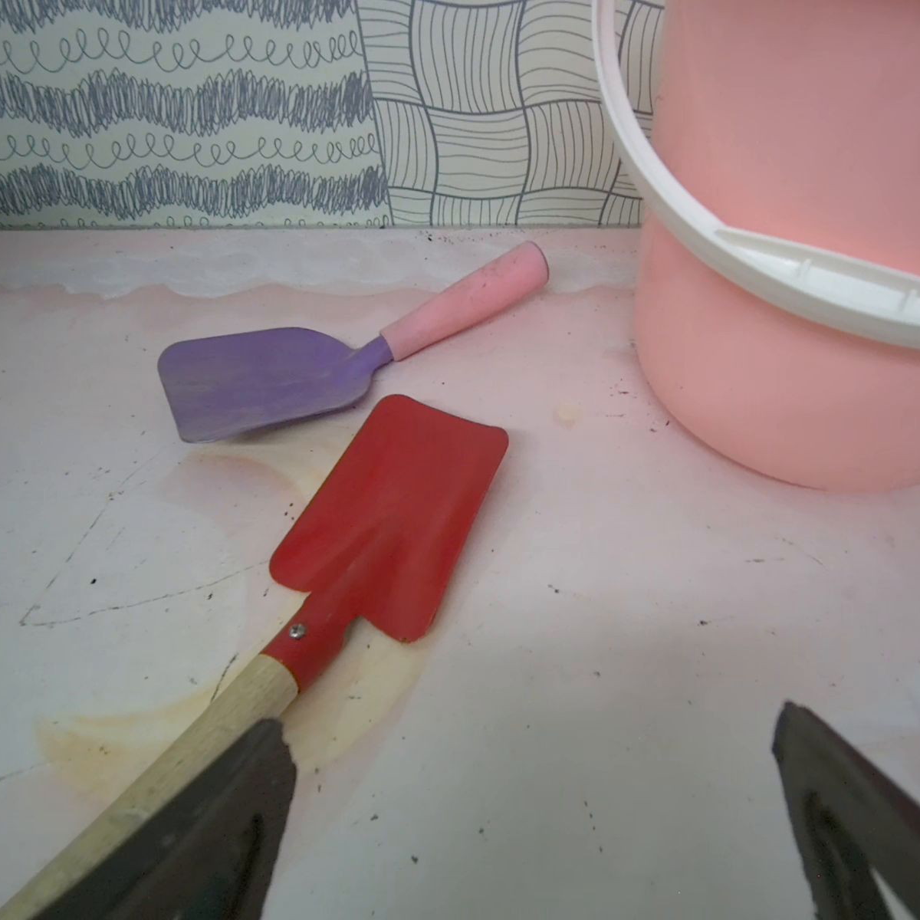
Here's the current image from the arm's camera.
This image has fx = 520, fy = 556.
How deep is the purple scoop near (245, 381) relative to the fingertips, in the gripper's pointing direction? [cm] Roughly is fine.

16 cm

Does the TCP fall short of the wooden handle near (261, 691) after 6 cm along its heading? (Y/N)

N

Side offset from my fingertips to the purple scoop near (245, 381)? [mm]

left 134 mm

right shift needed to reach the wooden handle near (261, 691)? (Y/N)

N

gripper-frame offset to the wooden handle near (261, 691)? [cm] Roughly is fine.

left 8 cm; down 5 cm; forward 5 cm

